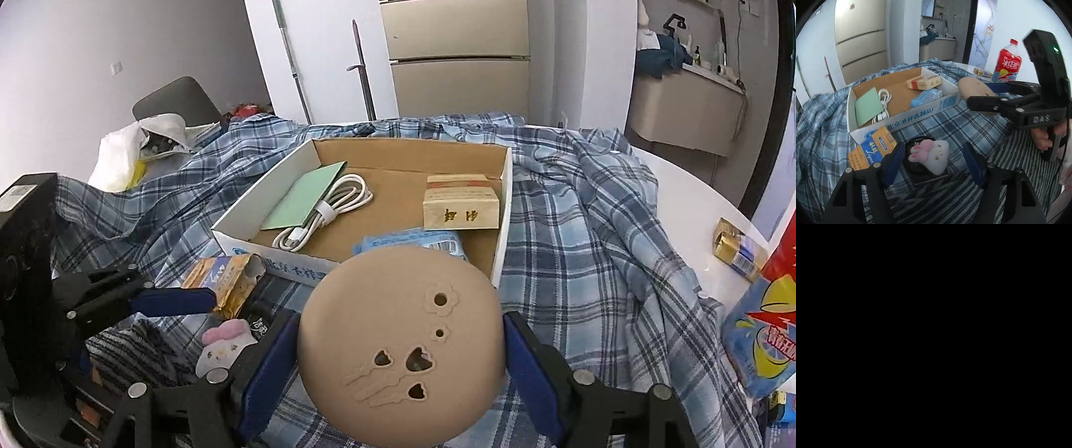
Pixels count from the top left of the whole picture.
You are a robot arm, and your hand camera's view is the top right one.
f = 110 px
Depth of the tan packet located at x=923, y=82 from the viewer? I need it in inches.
It's roughly 9.5 inches from the lens.
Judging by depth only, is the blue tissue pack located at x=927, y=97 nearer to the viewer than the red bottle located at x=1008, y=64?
Yes.
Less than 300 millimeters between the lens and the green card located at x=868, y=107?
Yes.
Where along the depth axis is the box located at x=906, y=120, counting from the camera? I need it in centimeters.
I'd estimate 18.3 centimeters.
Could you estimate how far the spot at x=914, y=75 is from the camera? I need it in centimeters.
That's 33.3 centimeters.
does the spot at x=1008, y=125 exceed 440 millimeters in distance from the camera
No.
